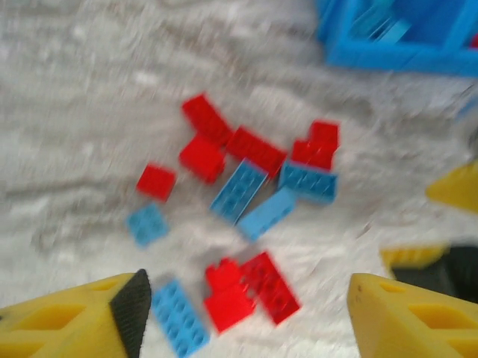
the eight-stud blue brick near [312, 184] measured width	0.04 m.
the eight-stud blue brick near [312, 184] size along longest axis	0.07 m.
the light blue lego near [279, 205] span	0.07 m.
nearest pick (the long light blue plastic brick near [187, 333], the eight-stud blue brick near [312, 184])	The long light blue plastic brick.
